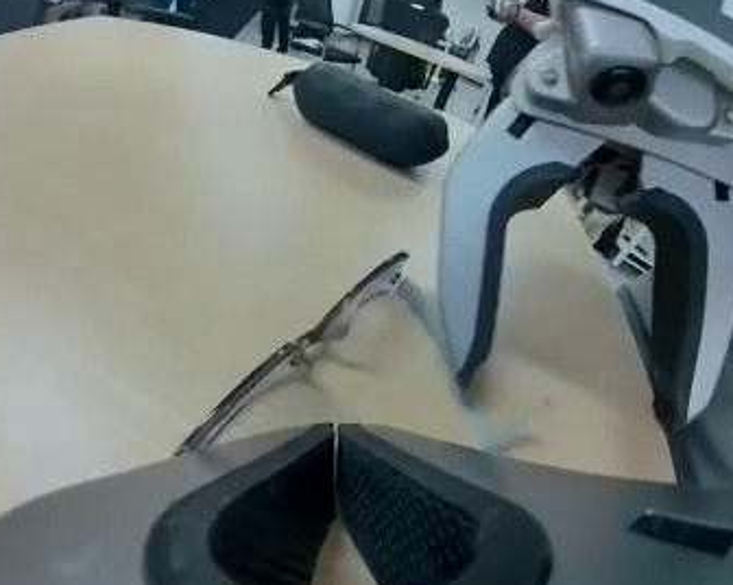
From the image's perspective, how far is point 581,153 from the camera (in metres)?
0.095

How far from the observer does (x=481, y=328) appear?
12.3cm

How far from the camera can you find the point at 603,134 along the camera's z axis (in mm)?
90

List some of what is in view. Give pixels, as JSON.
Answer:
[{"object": "glasses", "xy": [297, 352]}]

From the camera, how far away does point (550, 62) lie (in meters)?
0.090

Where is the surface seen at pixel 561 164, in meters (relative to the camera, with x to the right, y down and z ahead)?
(0.067, -0.042, 0.099)

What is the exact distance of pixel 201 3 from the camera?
1011 mm

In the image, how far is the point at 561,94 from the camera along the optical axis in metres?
0.089

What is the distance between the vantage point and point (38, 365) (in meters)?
0.070

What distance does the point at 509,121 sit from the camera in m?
0.108
